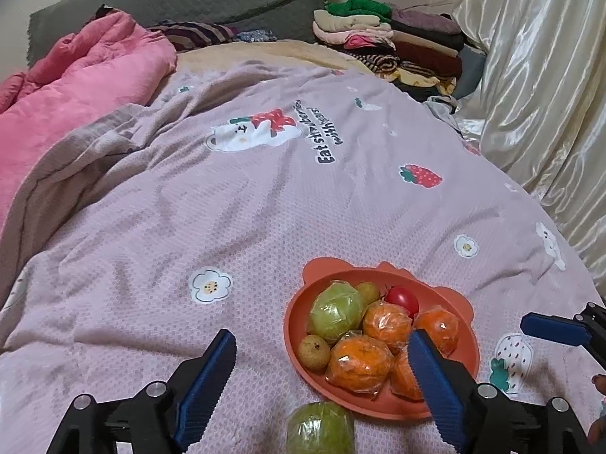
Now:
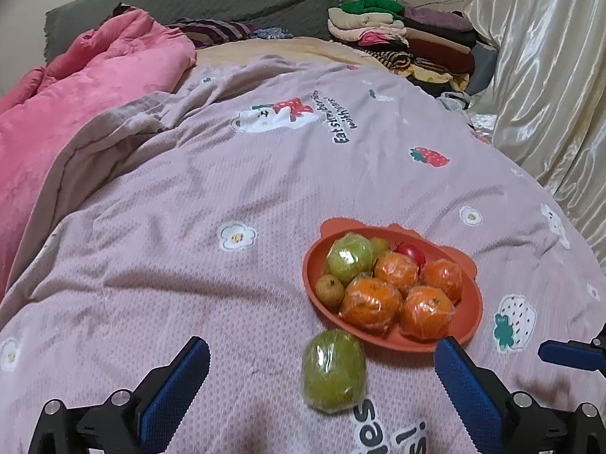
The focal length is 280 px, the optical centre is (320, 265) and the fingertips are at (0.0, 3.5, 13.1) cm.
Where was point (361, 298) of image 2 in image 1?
[349, 364]
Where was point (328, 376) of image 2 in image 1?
out of view
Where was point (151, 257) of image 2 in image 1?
[119, 314]
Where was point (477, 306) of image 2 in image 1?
[473, 356]
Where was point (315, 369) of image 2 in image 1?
[301, 446]
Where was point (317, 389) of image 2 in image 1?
out of view
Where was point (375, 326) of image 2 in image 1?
[365, 391]
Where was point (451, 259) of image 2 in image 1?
[446, 303]
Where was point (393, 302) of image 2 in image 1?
[384, 367]
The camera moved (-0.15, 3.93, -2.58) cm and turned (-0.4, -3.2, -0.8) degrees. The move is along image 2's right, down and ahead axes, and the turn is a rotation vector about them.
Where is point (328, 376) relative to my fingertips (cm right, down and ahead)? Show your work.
Same point in image 1: out of view, so can't triangulate
Estimated depth ≈ 15.9 cm
Right of the camera ≈ 0.5 cm
Down from the camera ≈ 6.7 cm
From the fingertips = (right, down, depth) - fingertips = (0.5, 6.7, 15.9) - (0.0, 3.5, 13.1) = (0.5, 3.2, 2.8) cm
Between the fingers? no
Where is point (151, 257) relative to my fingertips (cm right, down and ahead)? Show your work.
Same point in image 1: (119, 314)
Lens distortion: too large to triangulate
Estimated depth ≈ 19.8 cm
Right of the camera ≈ -13.7 cm
Down from the camera ≈ -0.6 cm
From the fingertips = (right, down, depth) - fingertips = (-13.7, -0.6, 19.8) - (0.0, 3.5, 13.1) = (-13.7, -4.1, 6.7) cm
Between the fingers? no
